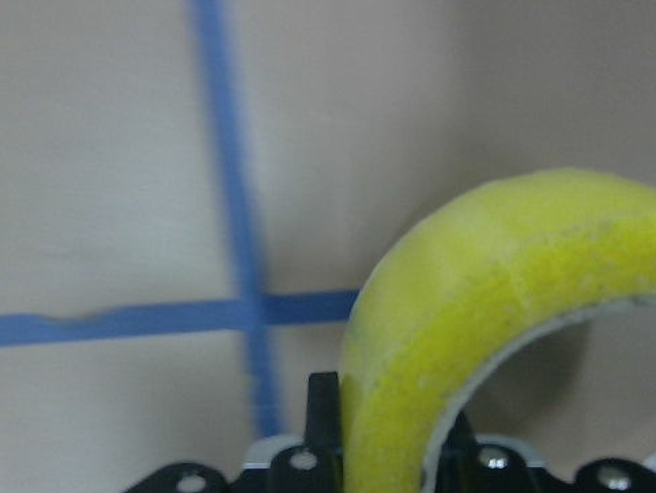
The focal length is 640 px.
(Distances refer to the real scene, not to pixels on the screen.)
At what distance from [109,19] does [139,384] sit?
0.104m

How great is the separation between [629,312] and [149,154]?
148mm

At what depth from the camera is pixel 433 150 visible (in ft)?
0.584

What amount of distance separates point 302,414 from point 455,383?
0.095m

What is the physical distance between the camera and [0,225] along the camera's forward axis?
181mm

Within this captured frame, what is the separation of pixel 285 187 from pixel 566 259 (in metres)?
0.094

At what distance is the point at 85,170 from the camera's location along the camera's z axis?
0.178m

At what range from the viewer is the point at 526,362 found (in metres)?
0.193

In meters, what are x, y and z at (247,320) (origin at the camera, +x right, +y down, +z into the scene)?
(-0.024, 0.022, 0.189)

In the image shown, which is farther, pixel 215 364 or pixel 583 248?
pixel 215 364

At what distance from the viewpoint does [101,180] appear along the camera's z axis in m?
0.179

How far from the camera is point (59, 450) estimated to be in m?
0.198

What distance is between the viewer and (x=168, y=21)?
6.67 inches

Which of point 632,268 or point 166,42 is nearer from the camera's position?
point 632,268

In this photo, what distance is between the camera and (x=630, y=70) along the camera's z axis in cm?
17.4

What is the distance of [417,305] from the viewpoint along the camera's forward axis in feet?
0.377

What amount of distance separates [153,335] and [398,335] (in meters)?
0.100

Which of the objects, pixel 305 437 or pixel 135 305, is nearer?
pixel 305 437

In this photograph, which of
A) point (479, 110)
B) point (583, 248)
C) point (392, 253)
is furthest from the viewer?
point (479, 110)

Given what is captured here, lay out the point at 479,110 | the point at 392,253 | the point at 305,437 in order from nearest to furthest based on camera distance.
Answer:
1. the point at 305,437
2. the point at 392,253
3. the point at 479,110

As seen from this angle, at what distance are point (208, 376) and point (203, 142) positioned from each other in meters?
0.070

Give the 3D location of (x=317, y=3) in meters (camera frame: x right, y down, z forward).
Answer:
(-0.003, -0.064, 0.169)

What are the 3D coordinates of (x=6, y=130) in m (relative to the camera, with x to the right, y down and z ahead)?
(-0.088, -0.032, 0.175)
